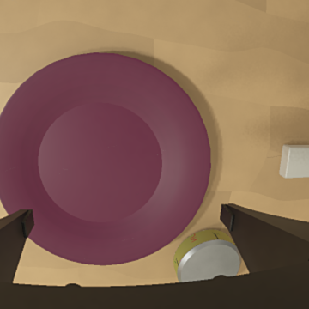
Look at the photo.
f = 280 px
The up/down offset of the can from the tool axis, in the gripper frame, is 0.129 meters down.
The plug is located 0.276 meters from the end effector's fingertips.
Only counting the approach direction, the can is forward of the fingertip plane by 0.149 meters.
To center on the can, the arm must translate right.
